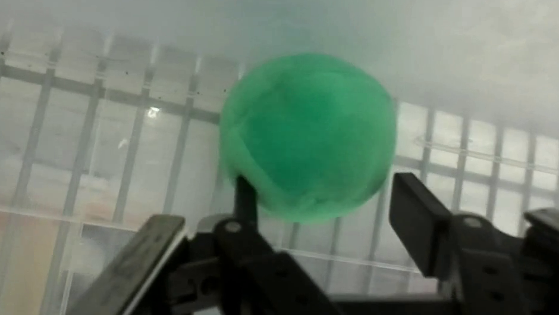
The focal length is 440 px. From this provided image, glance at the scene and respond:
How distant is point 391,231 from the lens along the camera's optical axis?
21.3 centimetres

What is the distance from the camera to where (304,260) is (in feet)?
0.661

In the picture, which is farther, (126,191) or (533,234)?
(126,191)

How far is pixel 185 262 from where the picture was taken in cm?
11.5

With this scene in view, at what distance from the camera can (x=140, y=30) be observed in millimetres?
177

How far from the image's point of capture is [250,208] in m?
0.138

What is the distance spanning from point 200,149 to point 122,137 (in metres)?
0.034

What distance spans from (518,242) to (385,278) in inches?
3.50

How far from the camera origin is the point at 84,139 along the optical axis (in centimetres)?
18.3

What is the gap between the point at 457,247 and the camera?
11.6 cm

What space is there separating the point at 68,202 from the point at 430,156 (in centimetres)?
17.0

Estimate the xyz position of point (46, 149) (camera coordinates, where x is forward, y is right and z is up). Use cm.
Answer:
(17.9, -9.8, 0.4)

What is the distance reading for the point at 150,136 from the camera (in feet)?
0.622

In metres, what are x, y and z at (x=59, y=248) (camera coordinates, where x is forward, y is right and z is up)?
(0.178, -0.092, -0.038)

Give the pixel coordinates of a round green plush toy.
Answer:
(310, 137)

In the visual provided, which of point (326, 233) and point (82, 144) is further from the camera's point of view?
point (326, 233)

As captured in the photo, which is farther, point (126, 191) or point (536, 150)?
point (536, 150)

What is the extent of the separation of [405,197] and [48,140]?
0.481 ft
